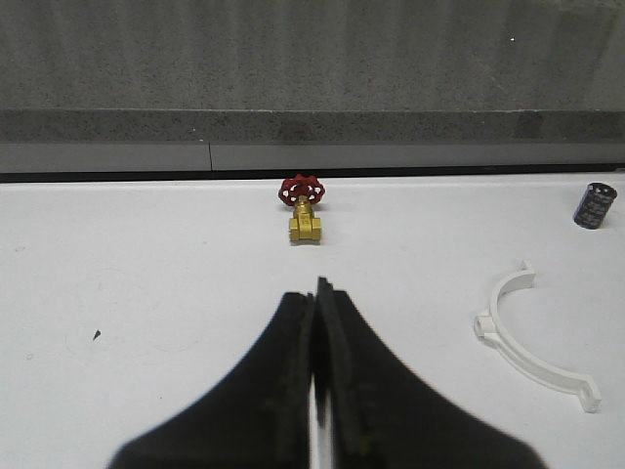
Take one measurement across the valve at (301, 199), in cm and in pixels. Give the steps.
True span ≈ 7.1 cm
Edge pixels: (301, 175), (301, 239)
Span in the image = 239 − 175 = 64 px
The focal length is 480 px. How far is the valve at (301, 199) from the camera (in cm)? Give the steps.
Depth = focal length × true span ÷ span in the image = 480 × 7.1 ÷ 64 = 53.2 cm
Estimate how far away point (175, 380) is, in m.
0.381
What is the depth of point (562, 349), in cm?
41.8
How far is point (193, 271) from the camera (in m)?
0.474
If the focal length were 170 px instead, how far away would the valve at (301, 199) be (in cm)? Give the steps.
Depth = focal length × true span ÷ span in the image = 170 × 7.1 ÷ 64 = 18.9 cm
